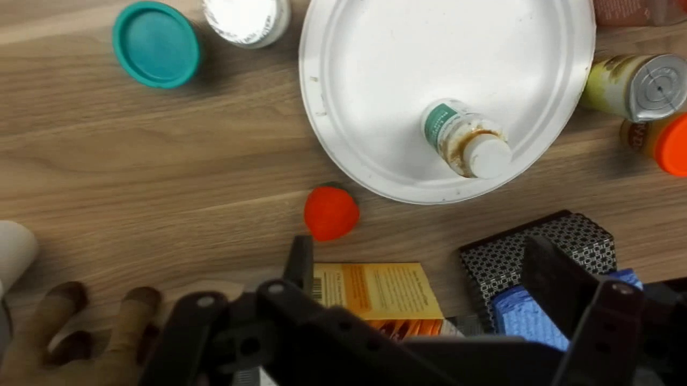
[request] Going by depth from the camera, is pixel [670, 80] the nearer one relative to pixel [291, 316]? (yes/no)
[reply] no
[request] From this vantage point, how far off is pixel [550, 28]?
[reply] ~29.8 cm
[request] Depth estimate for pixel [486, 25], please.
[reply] ~29.4 cm
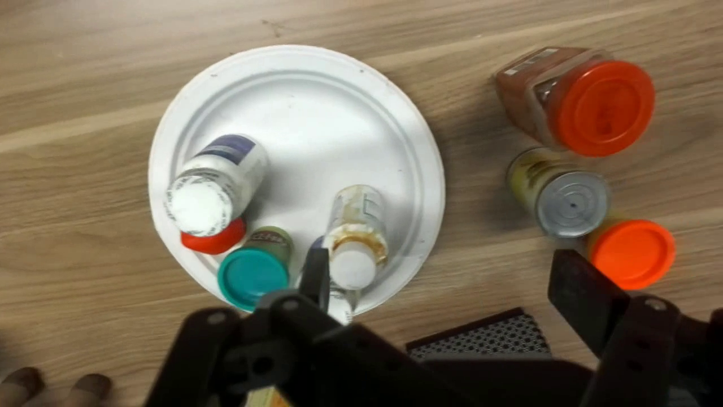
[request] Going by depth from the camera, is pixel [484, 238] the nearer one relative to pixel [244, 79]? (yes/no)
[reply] no
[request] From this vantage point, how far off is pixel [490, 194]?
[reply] ~32.1 cm
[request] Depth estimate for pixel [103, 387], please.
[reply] ~39.8 cm
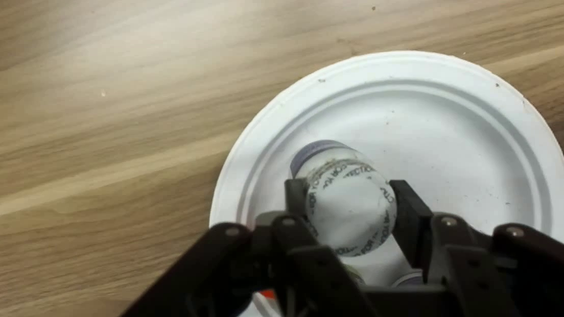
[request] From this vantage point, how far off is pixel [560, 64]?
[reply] ~22.3 cm
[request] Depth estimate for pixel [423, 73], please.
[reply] ~20.6 cm
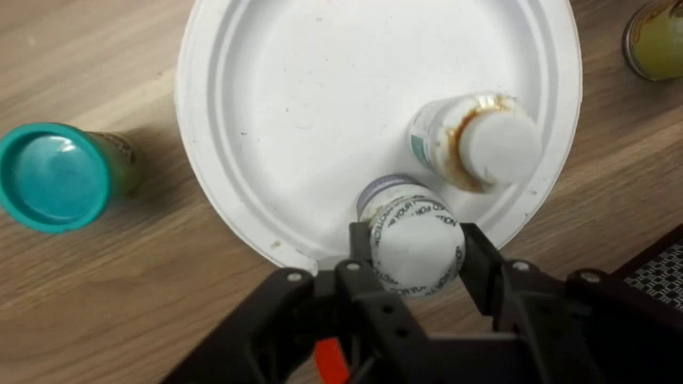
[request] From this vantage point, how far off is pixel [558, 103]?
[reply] ~22.1 cm
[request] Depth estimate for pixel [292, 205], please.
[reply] ~23.5 cm
